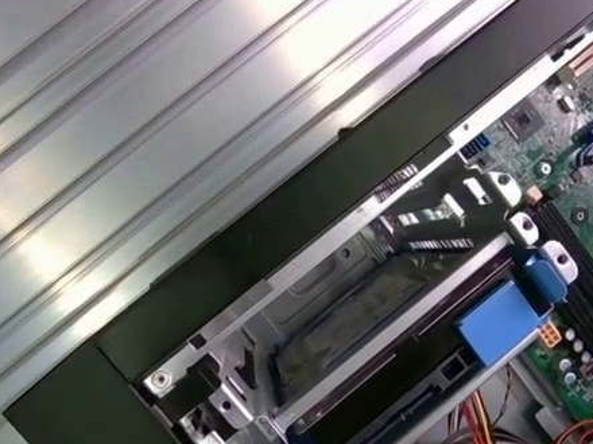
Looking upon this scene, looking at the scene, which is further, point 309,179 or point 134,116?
point 134,116

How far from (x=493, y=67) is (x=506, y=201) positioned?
0.148 feet

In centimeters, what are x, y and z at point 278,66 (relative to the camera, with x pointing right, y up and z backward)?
(-1.1, 9.7, -34.5)

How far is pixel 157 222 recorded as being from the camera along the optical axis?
1.094 feet

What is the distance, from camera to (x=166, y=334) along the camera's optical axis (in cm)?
15.9

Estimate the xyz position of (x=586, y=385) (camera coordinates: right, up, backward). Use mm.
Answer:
(187, -105, -332)

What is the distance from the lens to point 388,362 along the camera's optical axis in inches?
7.31

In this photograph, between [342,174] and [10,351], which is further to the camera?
[10,351]

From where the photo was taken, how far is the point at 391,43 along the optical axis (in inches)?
13.91

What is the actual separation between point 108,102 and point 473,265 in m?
0.246

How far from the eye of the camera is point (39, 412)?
0.509 ft

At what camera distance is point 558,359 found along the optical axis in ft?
1.083

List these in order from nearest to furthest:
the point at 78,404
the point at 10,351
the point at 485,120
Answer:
the point at 78,404
the point at 485,120
the point at 10,351

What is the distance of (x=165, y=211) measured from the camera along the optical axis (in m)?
0.334

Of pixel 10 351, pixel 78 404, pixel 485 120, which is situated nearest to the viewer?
pixel 78 404

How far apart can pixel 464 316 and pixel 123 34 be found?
0.883 ft

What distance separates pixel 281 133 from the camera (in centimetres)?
34.4

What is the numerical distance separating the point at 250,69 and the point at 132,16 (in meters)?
0.078

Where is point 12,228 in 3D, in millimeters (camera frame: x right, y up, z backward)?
(-173, -4, -325)

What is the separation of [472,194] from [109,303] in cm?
22.9

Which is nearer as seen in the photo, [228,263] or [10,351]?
[228,263]

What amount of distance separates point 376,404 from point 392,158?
8.6 centimetres

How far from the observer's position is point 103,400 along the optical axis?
15.7 cm
